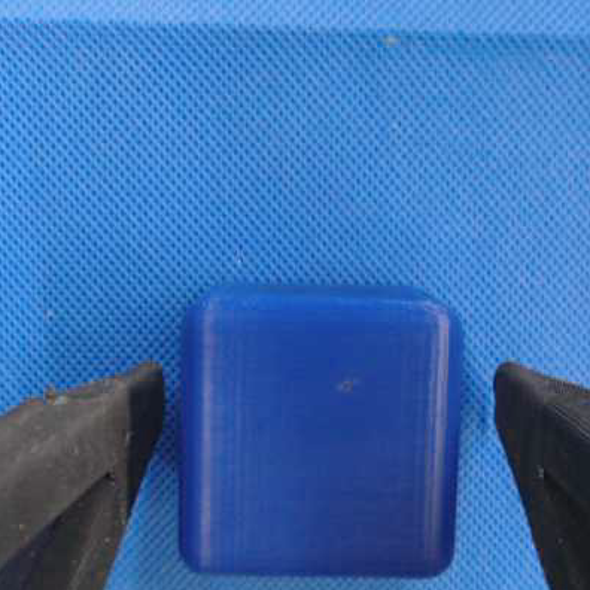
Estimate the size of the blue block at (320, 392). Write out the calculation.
Physical size ≈ 3.9 cm
Edges: (317, 573), (323, 289)
Apparent size = √((323 - 317)² + (573 - 289)²) = 284 px
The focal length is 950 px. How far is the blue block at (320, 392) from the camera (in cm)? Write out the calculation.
Distance = focal length · physical size / apparent size = 950 · 3.9 / 284 = 13.0 cm
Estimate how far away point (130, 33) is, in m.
0.159
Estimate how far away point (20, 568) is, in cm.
13.4
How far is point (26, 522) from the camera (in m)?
0.111
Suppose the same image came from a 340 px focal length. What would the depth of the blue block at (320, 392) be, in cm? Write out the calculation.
Distance = focal length · physical size / apparent size = 340 · 3.9 / 284 = 4.7 cm
